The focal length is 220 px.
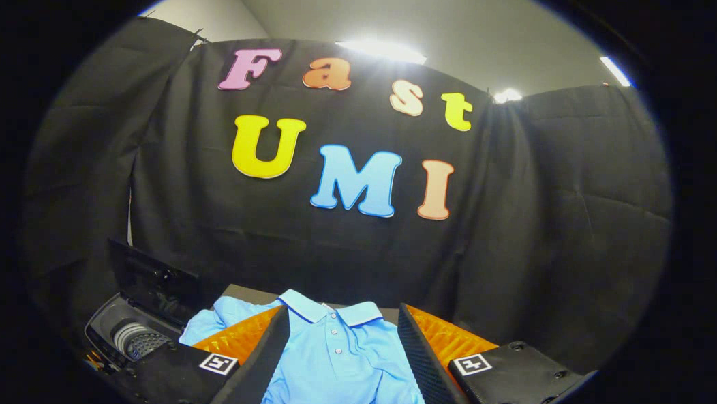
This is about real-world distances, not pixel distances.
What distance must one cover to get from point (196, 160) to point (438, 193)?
1075 millimetres

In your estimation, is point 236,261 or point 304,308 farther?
point 236,261

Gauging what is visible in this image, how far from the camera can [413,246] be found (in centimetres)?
92.7

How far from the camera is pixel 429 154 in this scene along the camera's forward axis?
91.8 centimetres

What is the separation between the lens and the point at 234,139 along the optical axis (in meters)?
0.798

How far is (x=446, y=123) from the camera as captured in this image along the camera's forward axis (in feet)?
3.054

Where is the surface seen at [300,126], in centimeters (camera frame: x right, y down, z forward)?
(-23.8, -36.8, 85.5)

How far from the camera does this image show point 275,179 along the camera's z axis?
86.4 cm

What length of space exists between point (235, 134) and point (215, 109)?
7.45 inches

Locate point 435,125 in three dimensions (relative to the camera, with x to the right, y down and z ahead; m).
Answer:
(0.361, -0.410, 0.924)

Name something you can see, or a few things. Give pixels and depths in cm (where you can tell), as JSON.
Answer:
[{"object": "blue shirt", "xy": [330, 366], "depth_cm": 17.9}, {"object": "washing machine", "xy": [136, 335]}]

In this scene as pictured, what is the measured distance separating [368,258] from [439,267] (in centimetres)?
34.6

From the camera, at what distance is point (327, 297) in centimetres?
90.3

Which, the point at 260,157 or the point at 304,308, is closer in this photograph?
the point at 304,308

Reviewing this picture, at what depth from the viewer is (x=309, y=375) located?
0.156 metres

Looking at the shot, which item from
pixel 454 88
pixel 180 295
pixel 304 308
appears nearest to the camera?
pixel 304 308

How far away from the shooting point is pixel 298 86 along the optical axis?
0.829 meters

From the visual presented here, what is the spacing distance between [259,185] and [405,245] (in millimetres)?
687
